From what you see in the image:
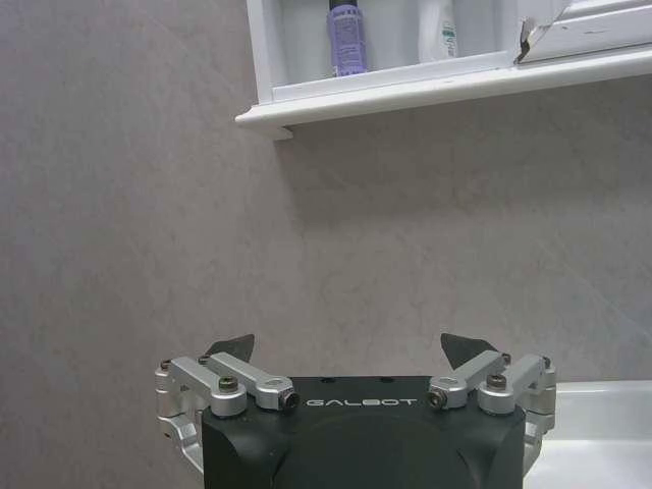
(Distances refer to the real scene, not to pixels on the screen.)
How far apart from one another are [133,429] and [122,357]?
12.4cm

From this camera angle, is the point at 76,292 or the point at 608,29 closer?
the point at 608,29

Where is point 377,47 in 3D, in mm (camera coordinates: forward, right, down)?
(493, 61, -249)

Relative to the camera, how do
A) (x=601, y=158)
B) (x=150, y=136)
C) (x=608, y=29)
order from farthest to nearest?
(x=150, y=136) → (x=601, y=158) → (x=608, y=29)

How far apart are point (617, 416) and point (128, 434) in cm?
70.3

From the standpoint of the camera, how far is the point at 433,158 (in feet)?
1.67

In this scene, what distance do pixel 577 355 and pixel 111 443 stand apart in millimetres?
715

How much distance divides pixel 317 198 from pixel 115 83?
0.33 meters

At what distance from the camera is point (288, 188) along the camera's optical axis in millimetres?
540

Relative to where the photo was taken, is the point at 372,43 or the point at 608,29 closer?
the point at 608,29

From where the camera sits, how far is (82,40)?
1.822 feet

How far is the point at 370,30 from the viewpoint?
1.610ft

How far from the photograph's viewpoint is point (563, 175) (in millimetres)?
492

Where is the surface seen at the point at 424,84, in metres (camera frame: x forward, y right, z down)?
(0.390, 0.094, -0.161)

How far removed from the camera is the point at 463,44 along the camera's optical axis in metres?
0.47

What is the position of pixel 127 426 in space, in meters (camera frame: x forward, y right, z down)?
(0.638, -0.321, 0.285)

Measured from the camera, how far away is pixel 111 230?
23.14 inches

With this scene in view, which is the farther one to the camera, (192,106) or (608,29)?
(192,106)

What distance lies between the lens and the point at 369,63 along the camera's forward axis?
1.629 ft

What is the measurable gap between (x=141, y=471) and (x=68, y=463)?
0.429 feet

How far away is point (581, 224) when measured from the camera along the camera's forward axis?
1.634 ft

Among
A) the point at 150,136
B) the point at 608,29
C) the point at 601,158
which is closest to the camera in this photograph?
the point at 608,29

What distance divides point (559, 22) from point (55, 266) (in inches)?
28.23
